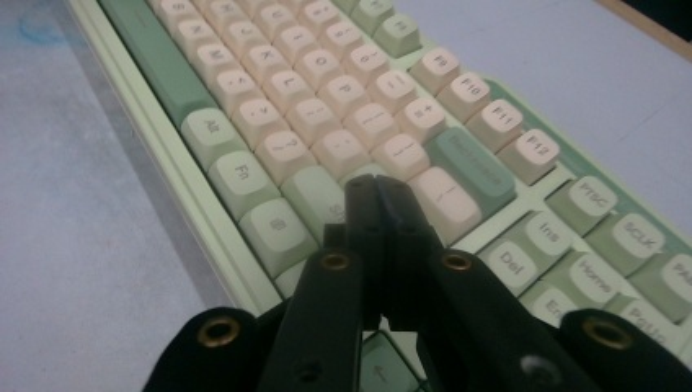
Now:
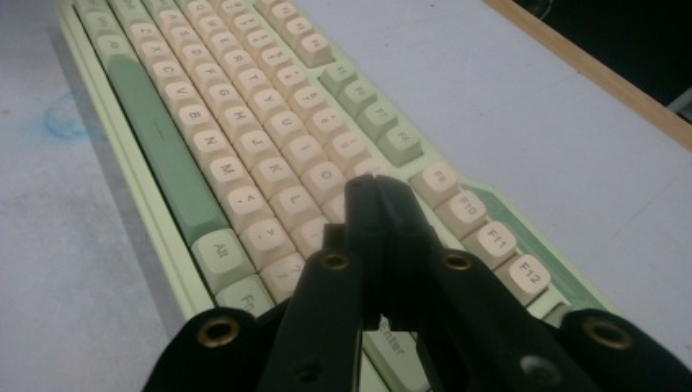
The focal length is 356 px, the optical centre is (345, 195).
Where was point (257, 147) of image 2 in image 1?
[246, 36]
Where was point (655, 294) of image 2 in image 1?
[664, 193]
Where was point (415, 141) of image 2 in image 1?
[413, 29]
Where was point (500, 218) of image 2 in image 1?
[505, 98]
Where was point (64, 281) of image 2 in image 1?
[49, 172]
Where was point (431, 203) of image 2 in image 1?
[432, 88]
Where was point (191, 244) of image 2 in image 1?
[180, 123]
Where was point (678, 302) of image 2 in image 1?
[687, 200]
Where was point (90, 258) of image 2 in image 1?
[76, 152]
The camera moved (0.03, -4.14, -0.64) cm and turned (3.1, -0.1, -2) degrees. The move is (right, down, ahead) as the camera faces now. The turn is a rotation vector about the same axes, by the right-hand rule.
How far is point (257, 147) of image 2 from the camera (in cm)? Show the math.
Same point in image 1: (246, 36)
Lens distortion: small
Corrected for the turn = (246, 36) rotated by (-3.1, 0.1, 2) degrees = (254, 55)
Disparity in y = 55 - 147 = -92 px
Pixels from centre = 55 - 195 = -140 px
Depth = (focal length × move down - pixels from centre × move ahead) / disparity = (356 × (-4.14) - (-140) × (-0.64)) / (-92) = (-1473.84 - 89.6) / (-92) = -1563.44 / (-92) = 17.0 cm
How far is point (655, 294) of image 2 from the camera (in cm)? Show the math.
Same point in image 1: (664, 193)
Lens distortion: small
Corrected for the turn = (664, 193) rotated by (-3.1, 0.1, 2) degrees = (665, 223)
Disparity in y = 223 - 294 = -71 px
Pixels from centre = 223 - 195 = 28 px
Depth = (focal length × move down - pixels from centre × move ahead) / disparity = (356 × (-4.14) - 28 × (-0.64)) / (-71) = (-1473.84 - (-17.92)) / (-71) = -1455.92 / (-71) = 20.5 cm
